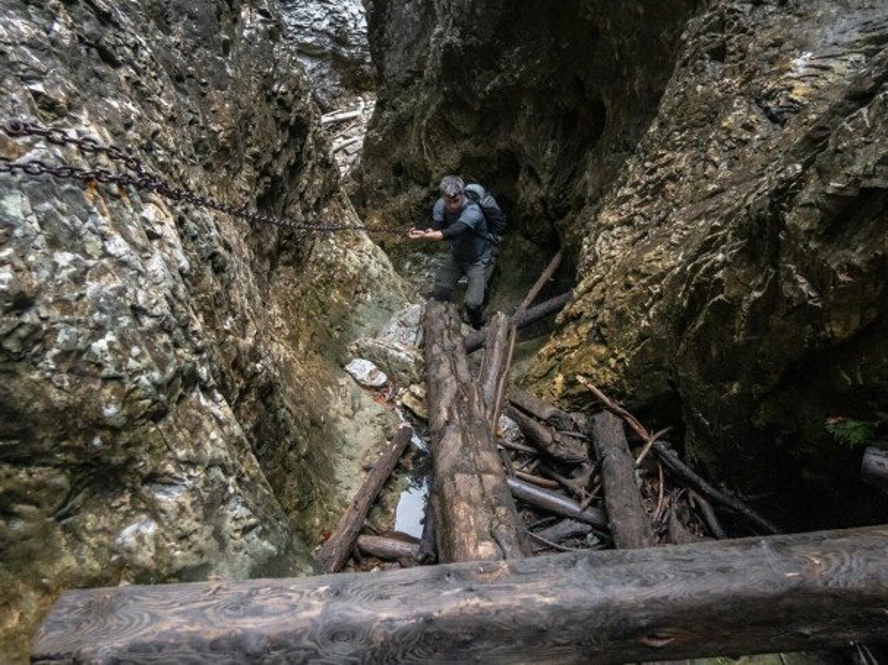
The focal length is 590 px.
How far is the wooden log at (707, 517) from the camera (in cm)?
430.9
